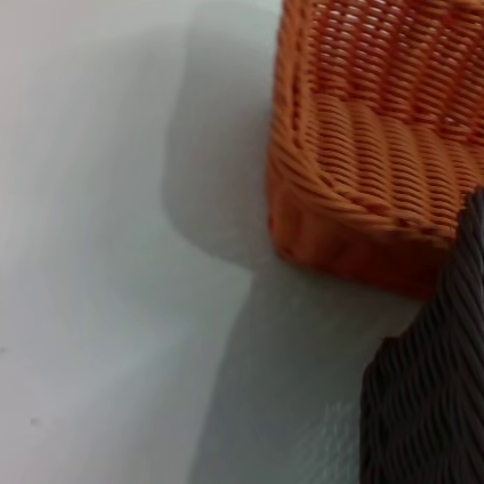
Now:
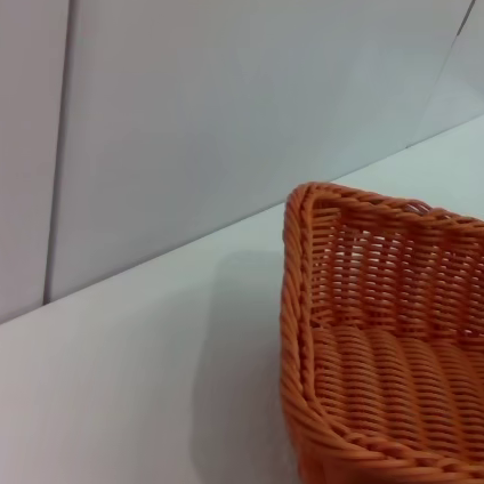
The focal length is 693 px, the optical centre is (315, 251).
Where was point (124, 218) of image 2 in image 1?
out of view
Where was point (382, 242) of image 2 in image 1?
[382, 7]
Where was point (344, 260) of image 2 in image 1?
[337, 21]
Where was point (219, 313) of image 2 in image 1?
[196, 62]
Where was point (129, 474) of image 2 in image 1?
[97, 207]
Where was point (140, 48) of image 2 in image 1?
out of view
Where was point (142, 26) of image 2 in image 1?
out of view
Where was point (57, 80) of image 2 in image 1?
out of view
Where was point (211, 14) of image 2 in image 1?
out of view
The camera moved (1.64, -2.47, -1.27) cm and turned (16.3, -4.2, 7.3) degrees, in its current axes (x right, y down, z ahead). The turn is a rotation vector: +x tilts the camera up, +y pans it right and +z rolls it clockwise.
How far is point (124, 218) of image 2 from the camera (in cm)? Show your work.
Same point in image 1: out of view, so can't triangulate
Depth ≈ 44.5 cm
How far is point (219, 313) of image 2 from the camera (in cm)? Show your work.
Same point in image 1: (196, 62)
Lens distortion: small
With the camera's turn undone = (196, 62) rotated by (-16.3, 4.2, -7.3) degrees = (241, 277)
Disparity in y = 277 − 313 = -36 px
Pixels from centre = 277 − 251 = 26 px
Depth = (focal length × move down − pixels from centre × move ahead) / disparity = (693 × (-2.47) − 26 × (-1.27)) / (-36) = (-1711.71 − (-33.02)) / (-36) = -1678.69 / (-36) = 46.6 cm
